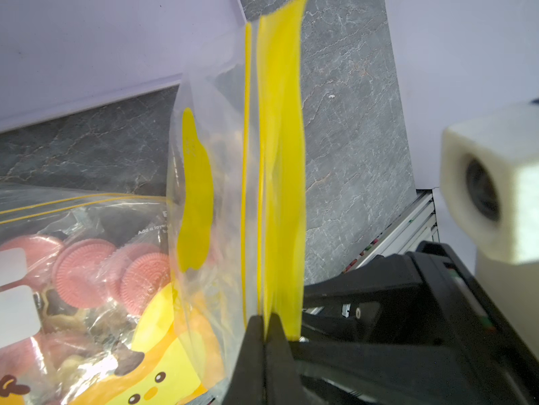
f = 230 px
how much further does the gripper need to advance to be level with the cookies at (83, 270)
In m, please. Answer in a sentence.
Moving straight along its axis, the tool tip reaches the level of the cookies at (83, 270) after 0.059 m.

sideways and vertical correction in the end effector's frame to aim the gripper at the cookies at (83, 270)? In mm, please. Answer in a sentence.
Aligning the claw with the cookies at (83, 270) in the end effector's frame takes 123 mm left and 25 mm down.

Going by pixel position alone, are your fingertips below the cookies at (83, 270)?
Yes.

